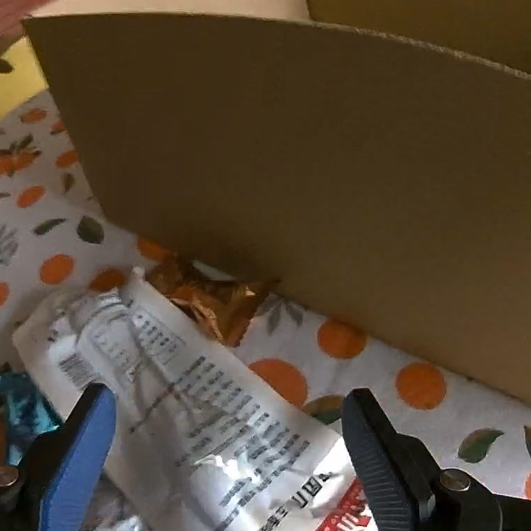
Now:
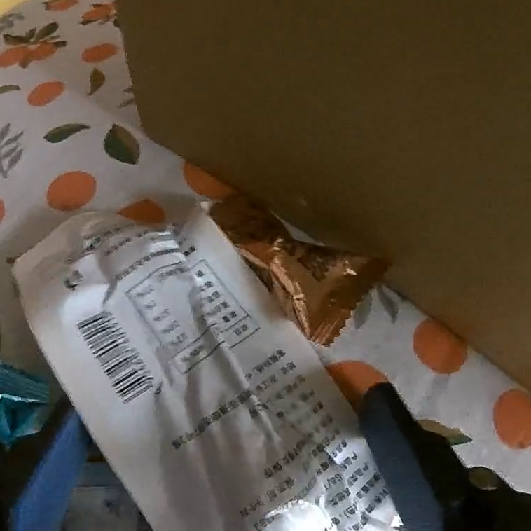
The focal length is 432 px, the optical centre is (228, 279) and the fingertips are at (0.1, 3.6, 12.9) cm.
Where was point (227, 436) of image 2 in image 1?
[162, 417]
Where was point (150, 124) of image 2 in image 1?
[108, 213]
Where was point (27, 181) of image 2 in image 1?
[23, 266]
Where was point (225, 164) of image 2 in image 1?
[161, 234]
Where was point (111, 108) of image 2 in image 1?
[81, 202]
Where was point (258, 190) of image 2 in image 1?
[188, 249]
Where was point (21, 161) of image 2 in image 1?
[17, 252]
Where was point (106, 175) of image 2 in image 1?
[81, 255]
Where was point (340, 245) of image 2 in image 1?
[244, 277]
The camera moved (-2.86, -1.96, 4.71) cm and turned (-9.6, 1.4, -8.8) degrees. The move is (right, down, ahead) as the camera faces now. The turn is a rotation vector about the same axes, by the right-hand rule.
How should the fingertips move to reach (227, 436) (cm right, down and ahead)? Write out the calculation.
Same point in image 1: (162, 417)
Lens distortion: small
With the camera's turn undone = (162, 417) rotated by (9.6, -1.4, 8.8) degrees = (139, 329)
Disparity in y = 329 - 436 = -107 px
Pixels from centre = 329 - 279 = 50 px
Depth = (focal length · move down - pixels from centre · move ahead) / disparity = (432 · (-1.96) - 50 · 4.71) / (-107) = (-846.72 - 235.5) / (-107) = -1082.22 / (-107) = 10.1 cm
Right of the camera ≈ 0.0 cm
Down from the camera ≈ 3.9 cm
From the fingertips = (right, down, depth) - fingertips = (0.0, 3.9, 10.1) - (0.1, 3.6, 12.9) = (-0.1, 0.3, -2.8) cm
Between the fingers? maybe
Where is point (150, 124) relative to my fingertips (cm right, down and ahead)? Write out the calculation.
Same point in image 1: (108, 213)
Lens distortion: small
With the camera's turn undone = (108, 213) rotated by (9.6, -1.4, 8.8) degrees = (109, 116)
Disparity in x = 109 - 150 = -41 px
Pixels from centre = 109 - 228 = -119 px
Depth = (focal length · move right - pixels from centre · move ahead) / disparity = (432 · (-2.86) - (-119) · 4.71) / (-41) = (-1235.52 - (-560.49)) / (-41) = -675.03 / (-41) = 16.5 cm
Right of the camera ≈ -3.2 cm
Down from the camera ≈ -6.3 cm
From the fingertips = (right, down, depth) - fingertips = (-3.2, -6.3, 16.5) - (0.1, 3.6, 12.9) = (-3.3, -9.9, 3.6) cm
Between the fingers? no
